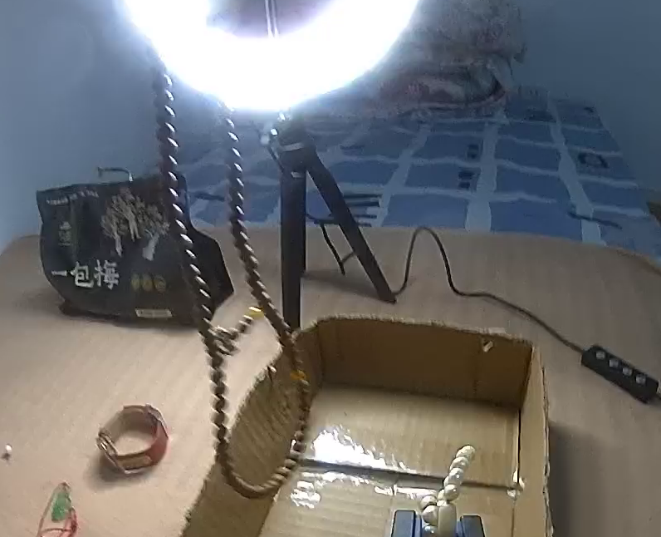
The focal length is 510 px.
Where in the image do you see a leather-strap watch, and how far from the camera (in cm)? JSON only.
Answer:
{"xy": [134, 440], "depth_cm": 37.8}

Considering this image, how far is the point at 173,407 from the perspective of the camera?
15.99 inches

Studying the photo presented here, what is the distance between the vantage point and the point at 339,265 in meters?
0.573

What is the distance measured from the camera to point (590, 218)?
65.9cm

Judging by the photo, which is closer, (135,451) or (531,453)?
(531,453)

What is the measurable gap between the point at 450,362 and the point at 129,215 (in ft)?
1.130

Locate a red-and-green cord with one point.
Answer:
(59, 518)

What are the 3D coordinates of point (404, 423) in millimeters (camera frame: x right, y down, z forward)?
(52, 109, 347)

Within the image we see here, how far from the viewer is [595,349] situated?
0.386 metres

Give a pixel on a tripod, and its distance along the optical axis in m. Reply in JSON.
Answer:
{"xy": [300, 231], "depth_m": 0.443}

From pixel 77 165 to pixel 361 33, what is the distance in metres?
0.786

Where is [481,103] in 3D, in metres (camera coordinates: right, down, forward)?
(0.321, -0.389, 1.094)

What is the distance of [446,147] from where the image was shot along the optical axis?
967 millimetres

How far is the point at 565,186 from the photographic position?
2.528ft

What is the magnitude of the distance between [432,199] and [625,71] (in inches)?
42.83

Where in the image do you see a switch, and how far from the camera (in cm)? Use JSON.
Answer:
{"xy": [619, 374], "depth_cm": 35.6}

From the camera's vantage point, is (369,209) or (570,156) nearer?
(369,209)

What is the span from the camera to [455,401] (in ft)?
1.177

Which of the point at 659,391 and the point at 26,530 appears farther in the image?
the point at 659,391

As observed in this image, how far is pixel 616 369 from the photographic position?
0.361 m

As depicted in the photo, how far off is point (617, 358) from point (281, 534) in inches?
11.84

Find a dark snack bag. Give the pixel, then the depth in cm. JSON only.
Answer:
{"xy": [117, 256], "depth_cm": 51.6}

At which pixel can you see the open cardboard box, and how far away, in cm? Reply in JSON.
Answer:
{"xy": [536, 414], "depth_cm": 28.2}
